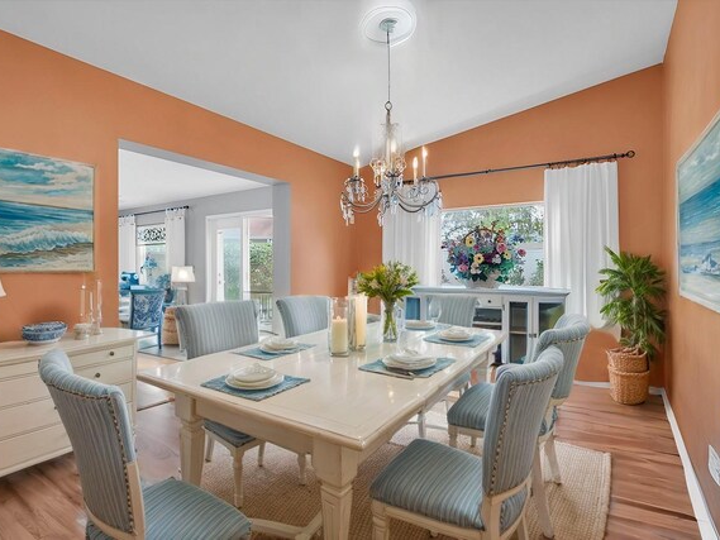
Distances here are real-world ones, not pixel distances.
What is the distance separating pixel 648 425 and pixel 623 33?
287 cm

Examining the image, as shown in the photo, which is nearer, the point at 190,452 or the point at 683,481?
the point at 190,452

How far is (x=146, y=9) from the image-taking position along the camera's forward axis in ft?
7.12

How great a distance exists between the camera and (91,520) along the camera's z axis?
107 centimetres

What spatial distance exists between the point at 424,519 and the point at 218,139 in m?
3.11

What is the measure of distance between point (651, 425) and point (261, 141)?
3.91 meters

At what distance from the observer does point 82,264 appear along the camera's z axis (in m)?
2.55

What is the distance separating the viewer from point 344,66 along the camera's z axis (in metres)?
2.94

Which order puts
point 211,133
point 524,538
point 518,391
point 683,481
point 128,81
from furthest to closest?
1. point 211,133
2. point 128,81
3. point 683,481
4. point 524,538
5. point 518,391

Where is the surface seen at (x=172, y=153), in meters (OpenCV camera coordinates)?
(-1.43, -0.89, 3.01)

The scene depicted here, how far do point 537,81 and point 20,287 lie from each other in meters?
4.12

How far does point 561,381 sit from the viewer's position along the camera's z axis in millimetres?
1898

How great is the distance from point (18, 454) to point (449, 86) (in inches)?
151

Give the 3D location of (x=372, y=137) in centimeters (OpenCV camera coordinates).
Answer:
(13, -138, 419)

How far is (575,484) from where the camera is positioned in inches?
86.7

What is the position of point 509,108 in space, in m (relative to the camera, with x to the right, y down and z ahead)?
(1.48, -1.61, 4.04)

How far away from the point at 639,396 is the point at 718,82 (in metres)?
2.51

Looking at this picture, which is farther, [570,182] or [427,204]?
[570,182]

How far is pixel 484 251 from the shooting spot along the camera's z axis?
12.4 ft

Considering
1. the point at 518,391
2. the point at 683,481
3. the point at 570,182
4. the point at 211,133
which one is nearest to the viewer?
the point at 518,391

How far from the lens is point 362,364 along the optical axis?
68.7 inches

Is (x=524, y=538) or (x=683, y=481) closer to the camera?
(x=524, y=538)

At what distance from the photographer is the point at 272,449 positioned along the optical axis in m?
2.58
